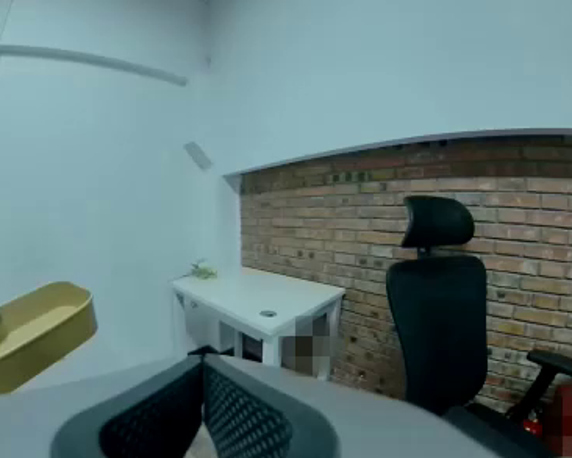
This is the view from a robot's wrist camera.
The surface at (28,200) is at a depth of 28 in.
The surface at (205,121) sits 61 in from the camera.
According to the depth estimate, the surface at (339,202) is 50 in from the camera.
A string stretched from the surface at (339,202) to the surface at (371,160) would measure 10 in.
